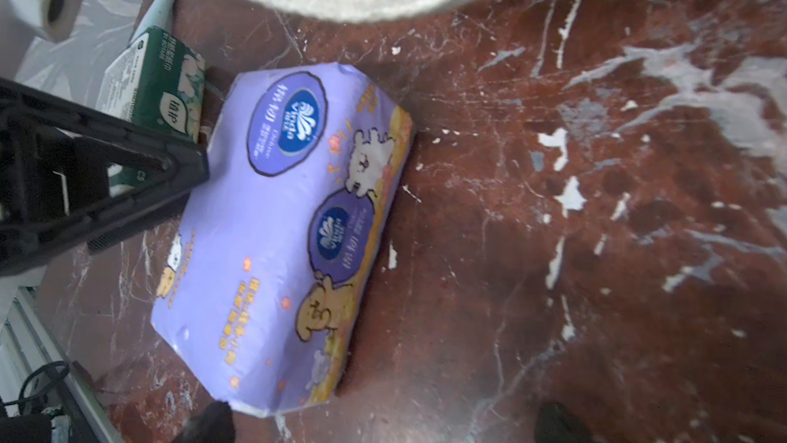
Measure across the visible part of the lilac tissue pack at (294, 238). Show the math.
Actual span ≈ 9.8 cm
Edges: (186, 206), (373, 262)
Apparent span = √((373 - 186)² + (262 - 206)²) = 195 px
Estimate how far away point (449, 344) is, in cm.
15.8
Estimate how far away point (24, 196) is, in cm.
13.1
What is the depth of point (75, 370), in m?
0.360
